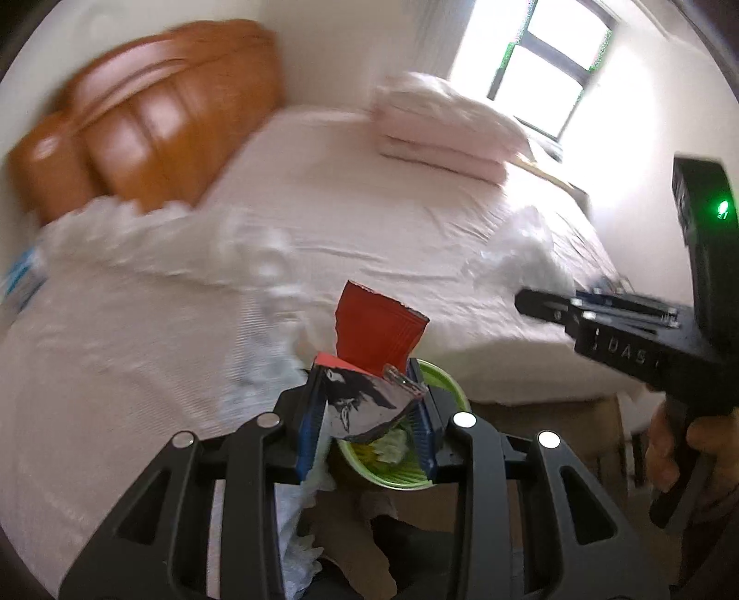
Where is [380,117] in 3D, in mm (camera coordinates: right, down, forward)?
(71, -771, 1025)

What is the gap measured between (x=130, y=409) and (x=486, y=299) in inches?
31.72

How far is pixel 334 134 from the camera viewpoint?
1.168 meters

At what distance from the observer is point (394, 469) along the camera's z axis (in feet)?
2.079

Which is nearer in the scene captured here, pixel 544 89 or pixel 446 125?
pixel 446 125

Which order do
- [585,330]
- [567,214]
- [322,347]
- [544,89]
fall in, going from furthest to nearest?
[544,89], [567,214], [322,347], [585,330]

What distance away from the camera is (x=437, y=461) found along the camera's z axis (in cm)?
6.7

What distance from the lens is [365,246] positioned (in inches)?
30.85

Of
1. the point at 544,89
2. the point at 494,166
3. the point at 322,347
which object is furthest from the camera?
the point at 544,89

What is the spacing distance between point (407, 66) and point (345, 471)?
92.49 inches

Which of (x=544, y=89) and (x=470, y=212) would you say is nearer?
(x=470, y=212)

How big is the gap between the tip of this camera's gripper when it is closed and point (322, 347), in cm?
50.1

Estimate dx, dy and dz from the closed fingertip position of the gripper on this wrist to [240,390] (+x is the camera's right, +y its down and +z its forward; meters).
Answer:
(-0.107, 0.043, 0.092)

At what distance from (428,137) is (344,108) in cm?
72.9

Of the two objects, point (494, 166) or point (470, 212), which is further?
point (494, 166)

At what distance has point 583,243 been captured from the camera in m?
1.137

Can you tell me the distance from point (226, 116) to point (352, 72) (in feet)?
2.997

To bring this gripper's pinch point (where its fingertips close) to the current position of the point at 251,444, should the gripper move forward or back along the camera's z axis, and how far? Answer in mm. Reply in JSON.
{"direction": "back", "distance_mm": 65}

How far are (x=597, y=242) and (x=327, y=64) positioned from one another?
6.097ft

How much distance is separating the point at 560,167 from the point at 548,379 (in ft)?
6.519

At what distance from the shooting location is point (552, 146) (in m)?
1.937

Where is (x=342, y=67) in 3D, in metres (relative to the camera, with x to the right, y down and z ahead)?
(-0.123, -1.338, 1.224)

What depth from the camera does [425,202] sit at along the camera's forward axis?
3.188 ft

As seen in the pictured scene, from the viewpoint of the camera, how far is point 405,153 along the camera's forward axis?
1105 mm

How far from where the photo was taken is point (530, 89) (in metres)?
1.666

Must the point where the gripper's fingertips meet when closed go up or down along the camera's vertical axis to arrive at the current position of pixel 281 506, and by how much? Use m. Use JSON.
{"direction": "down", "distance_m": 0.293}

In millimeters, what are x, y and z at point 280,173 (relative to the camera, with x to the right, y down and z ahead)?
(-297, -453, 916)
